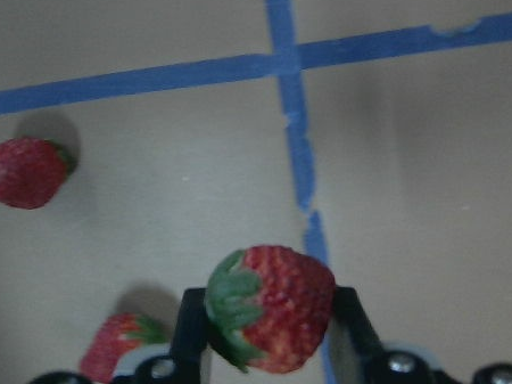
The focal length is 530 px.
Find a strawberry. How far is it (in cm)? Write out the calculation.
Position in the image: (267, 302)
Edges: (204, 304), (330, 313)
Apparent span = √((330 - 204)² + (313 - 304)²) = 126 px
Actual span ≈ 3.4 cm
Distance = focal length · actual span / apparent span = 530 · 3.4 / 126 = 14.3 cm
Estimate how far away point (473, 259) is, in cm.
21.0
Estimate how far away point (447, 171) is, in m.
0.203
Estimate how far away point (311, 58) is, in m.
0.203
